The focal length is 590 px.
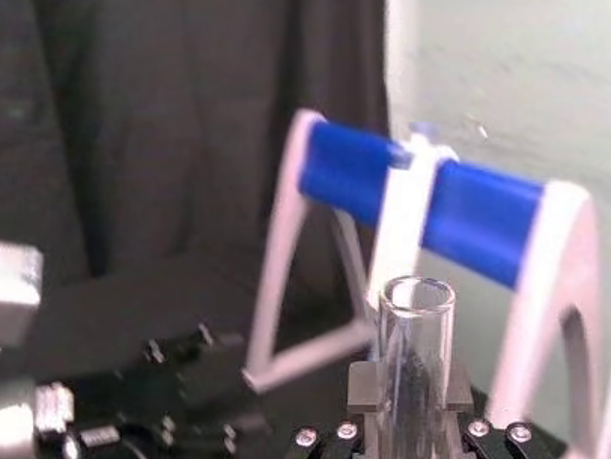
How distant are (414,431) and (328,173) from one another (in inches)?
15.66

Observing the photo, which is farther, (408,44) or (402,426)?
(408,44)

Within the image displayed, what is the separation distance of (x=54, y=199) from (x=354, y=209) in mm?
452

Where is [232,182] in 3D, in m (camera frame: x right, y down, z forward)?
(-0.109, -0.072, 0.915)

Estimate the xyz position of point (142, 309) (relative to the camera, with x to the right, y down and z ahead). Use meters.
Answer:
(-0.203, 0.099, 0.772)

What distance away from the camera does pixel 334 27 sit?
2.868ft

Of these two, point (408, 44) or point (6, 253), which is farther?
point (408, 44)

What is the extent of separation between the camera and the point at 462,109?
874 mm

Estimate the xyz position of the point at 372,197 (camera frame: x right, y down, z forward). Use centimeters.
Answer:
(5.5, -2.6, 48.0)

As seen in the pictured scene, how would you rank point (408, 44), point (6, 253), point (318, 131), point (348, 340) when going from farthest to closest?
point (408, 44)
point (348, 340)
point (318, 131)
point (6, 253)

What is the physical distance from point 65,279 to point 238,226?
25.7 centimetres

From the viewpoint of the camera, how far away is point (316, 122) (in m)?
0.54

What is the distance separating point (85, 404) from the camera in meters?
0.43

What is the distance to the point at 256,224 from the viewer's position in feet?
3.13

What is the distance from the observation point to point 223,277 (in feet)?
2.75

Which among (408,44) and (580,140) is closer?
(580,140)

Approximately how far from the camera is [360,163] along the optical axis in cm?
49.3

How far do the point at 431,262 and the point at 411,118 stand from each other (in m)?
0.25

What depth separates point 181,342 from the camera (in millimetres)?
480

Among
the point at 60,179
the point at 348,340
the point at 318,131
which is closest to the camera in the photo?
the point at 318,131

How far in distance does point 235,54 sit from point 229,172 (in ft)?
0.57

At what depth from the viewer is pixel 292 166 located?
1.836ft

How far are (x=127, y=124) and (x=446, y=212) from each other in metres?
0.53
